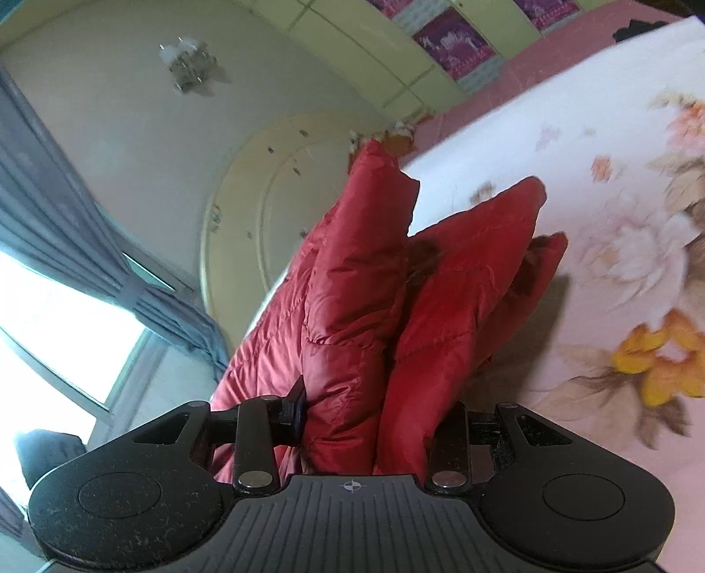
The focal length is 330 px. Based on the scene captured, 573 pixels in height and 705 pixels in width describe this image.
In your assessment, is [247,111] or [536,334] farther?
[247,111]

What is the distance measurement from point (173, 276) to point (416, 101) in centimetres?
199.4

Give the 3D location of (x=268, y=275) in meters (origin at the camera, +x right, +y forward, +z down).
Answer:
(-0.316, 1.175, -0.108)

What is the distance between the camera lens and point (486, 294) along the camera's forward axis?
10.6 cm

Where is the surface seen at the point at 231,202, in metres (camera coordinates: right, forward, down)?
(-0.468, 1.153, -0.390)

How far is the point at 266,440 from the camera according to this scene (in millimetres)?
72

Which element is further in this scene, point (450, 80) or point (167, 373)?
point (450, 80)

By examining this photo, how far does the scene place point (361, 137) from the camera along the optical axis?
171.8 centimetres

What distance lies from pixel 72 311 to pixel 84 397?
0.283 metres

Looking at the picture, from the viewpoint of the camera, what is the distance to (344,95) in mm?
1905

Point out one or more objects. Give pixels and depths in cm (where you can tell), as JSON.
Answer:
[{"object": "grey curtain", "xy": [66, 220]}, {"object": "jacket", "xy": [352, 287], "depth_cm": 10.6}]

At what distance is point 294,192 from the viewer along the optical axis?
4.461 feet

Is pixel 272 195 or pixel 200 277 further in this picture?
pixel 272 195

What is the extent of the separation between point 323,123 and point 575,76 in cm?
157.8

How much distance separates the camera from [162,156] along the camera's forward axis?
1067mm

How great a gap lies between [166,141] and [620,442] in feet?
5.031

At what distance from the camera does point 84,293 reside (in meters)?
0.751

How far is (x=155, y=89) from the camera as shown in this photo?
42.34 inches
